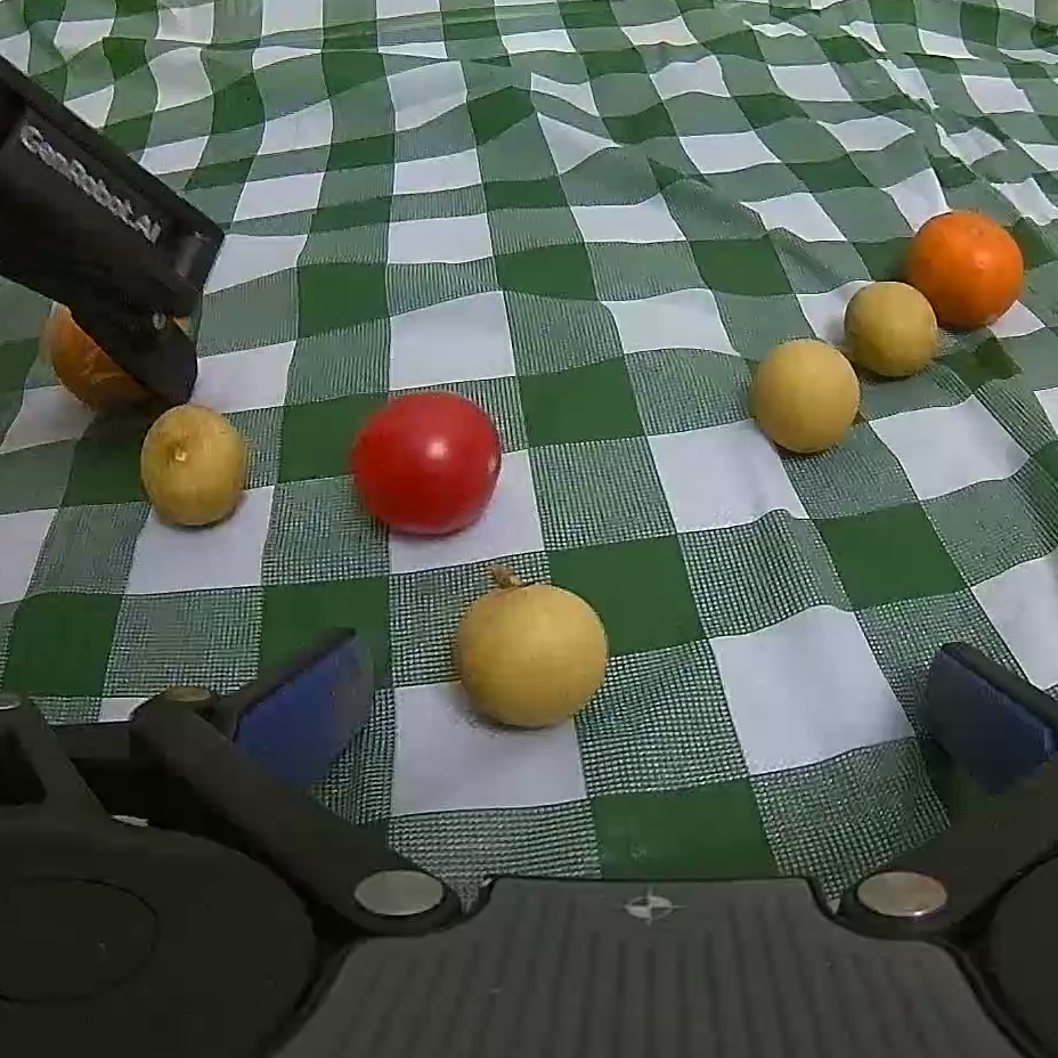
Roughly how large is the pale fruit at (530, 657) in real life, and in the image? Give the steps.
Physical size ~ 2.6 cm
Endpoints: (456, 629), (602, 685)
Apparent size = sqrt((602 - 456)**2 + (685 - 629)**2) = 156 px
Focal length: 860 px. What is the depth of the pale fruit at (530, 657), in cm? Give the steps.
Depth = focal length * physical size / apparent size = 860 * 2.6 / 156 = 14.3 cm
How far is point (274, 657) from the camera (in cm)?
14.7
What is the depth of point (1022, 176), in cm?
32.3
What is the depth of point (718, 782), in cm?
13.4
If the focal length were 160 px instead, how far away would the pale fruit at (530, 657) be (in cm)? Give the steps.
Depth = focal length * physical size / apparent size = 160 * 2.6 / 156 = 2.7 cm
